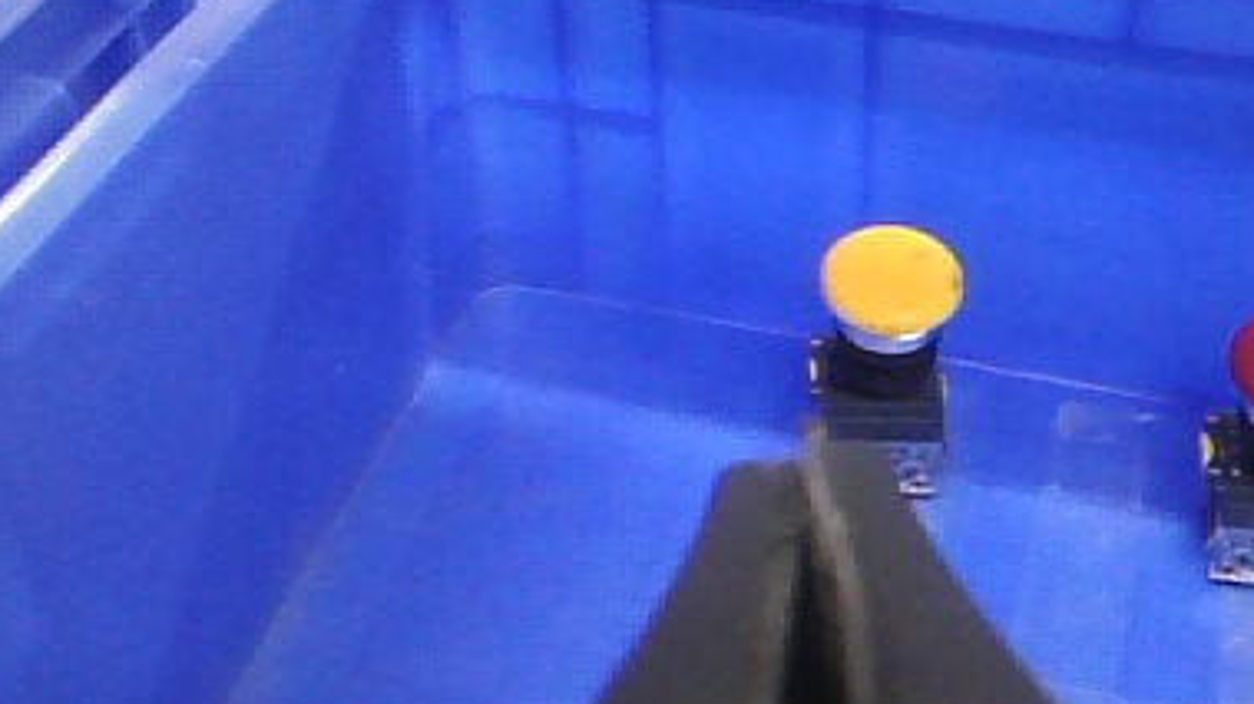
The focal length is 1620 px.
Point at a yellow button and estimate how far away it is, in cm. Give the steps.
Location: (891, 275)
Edge pixels: (822, 282), (961, 282)
Size in the image = 961 - 822 = 139 px
Physical size ≈ 3.6 cm
Depth = focal length × physical size / size in the image = 1620 × 3.6 / 139 = 42.0 cm
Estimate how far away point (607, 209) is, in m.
0.487
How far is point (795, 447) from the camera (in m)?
0.466
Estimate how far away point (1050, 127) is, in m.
0.431
